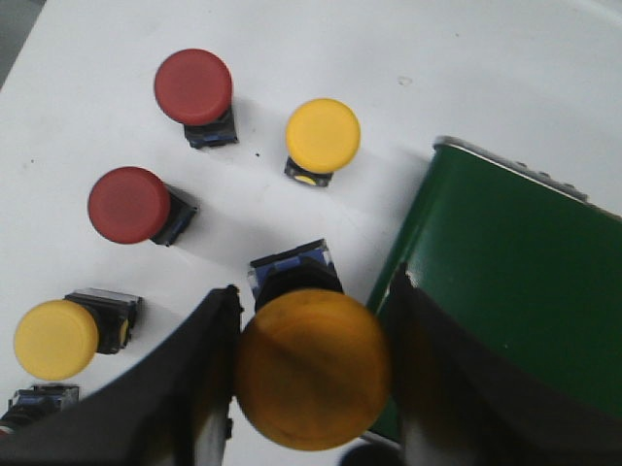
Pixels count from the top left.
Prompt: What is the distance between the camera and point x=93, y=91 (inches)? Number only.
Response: 12.1

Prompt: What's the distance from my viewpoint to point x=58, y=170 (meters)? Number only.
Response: 0.304

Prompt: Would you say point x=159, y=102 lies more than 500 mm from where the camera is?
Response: Nope.

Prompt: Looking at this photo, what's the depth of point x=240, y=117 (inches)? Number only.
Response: 12.3

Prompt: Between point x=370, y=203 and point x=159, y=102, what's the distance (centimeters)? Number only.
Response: 14.6

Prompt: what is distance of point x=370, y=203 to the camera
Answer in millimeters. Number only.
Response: 314

